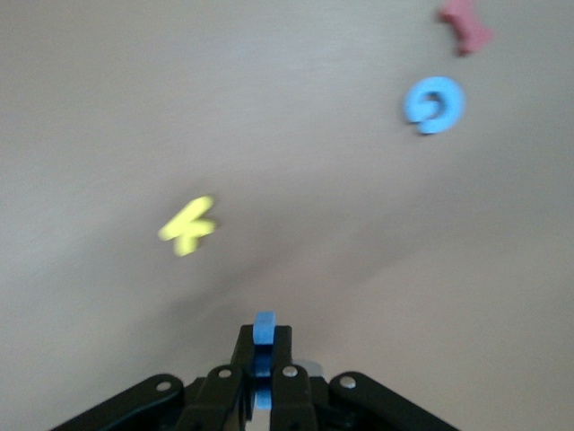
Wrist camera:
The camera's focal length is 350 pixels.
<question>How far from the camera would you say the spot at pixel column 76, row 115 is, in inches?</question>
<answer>About 7.7 in.</answer>
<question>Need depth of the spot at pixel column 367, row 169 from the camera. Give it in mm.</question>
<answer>Around 215 mm.</answer>
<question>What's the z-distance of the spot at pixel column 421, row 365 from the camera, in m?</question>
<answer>Estimated at 0.243 m.</answer>
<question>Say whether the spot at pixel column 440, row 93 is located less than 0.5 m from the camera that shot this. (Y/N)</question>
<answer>Y</answer>
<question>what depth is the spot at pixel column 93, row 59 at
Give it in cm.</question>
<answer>That's 19.0 cm.</answer>
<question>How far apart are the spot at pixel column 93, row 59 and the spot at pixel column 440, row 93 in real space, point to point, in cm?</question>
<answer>It comes to 19.7 cm.</answer>
